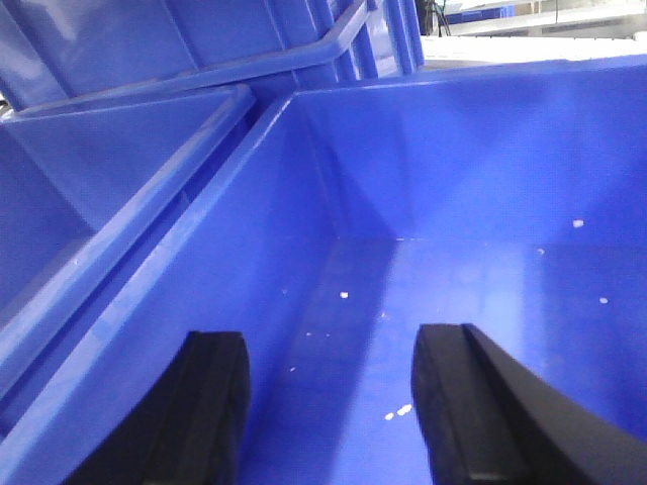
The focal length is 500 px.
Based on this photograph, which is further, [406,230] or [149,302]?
[406,230]

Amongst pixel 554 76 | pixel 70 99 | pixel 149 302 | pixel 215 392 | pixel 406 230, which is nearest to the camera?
pixel 215 392

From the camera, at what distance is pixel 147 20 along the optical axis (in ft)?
1.521

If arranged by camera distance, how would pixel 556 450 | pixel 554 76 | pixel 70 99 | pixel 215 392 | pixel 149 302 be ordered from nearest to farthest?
1. pixel 556 450
2. pixel 215 392
3. pixel 149 302
4. pixel 554 76
5. pixel 70 99

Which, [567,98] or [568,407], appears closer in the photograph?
[568,407]

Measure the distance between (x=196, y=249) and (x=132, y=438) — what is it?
240 mm

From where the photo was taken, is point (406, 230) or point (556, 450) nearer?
point (556, 450)

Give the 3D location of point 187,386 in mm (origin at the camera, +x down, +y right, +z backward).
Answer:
(30, -25, -93)

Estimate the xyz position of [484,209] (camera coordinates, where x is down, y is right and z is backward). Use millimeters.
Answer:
(-14, 145, -446)

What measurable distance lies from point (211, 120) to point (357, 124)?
12.4 cm

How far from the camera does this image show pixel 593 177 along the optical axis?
393mm

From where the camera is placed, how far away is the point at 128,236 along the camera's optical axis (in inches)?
12.61

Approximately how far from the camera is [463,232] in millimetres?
469

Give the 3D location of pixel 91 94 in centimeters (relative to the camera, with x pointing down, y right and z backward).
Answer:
(-14.2, -25.0, -54.6)

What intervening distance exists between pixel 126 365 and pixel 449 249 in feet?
1.018

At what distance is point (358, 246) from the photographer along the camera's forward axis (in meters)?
0.507

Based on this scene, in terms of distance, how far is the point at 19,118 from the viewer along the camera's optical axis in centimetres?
57.8

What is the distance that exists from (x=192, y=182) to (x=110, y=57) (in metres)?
0.216

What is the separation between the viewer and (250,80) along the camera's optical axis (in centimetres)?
46.4

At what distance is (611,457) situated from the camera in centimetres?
6.6

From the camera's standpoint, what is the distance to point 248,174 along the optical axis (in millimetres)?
369

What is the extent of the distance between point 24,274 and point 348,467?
1.457ft
